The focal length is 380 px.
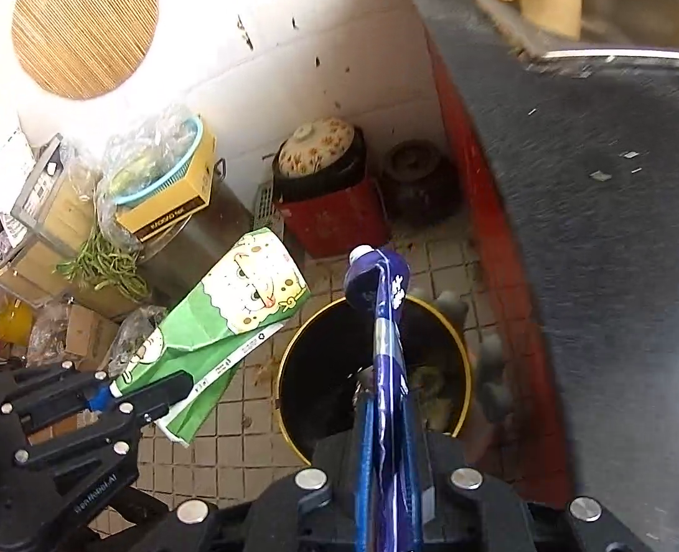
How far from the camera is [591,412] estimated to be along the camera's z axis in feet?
0.399

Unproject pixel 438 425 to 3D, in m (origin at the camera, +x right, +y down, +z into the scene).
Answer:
(0.160, 0.246, 0.582)

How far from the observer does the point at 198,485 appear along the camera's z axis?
97.3cm

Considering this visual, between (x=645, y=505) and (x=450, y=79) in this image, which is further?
(x=450, y=79)

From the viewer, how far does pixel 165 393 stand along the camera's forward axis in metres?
0.182

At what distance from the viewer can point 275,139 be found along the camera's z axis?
3.659 ft

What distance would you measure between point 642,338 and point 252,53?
1022 millimetres

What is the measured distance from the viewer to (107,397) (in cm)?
17.4

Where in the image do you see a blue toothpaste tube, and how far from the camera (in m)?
[386, 340], 0.122 m

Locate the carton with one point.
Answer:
(224, 315)

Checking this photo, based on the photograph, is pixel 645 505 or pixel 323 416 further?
pixel 323 416

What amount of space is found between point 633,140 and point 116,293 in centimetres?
131.6

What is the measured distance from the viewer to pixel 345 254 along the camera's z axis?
3.865 ft

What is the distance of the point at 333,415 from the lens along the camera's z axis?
59.4 centimetres

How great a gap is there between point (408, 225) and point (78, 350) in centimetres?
124.3

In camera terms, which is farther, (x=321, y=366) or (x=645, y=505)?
(x=321, y=366)

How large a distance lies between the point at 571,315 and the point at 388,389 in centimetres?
9.5

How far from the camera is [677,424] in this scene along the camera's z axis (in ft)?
0.334

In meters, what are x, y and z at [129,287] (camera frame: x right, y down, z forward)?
(-0.593, 0.018, 0.958)

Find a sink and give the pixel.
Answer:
(635,10)
